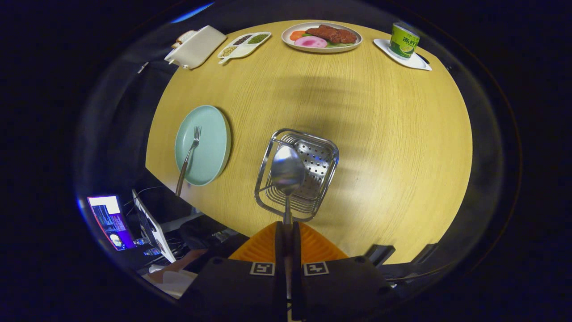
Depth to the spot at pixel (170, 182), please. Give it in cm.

36.9 cm

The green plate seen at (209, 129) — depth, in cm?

29.6 cm

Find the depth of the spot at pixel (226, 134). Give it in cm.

26.7 cm

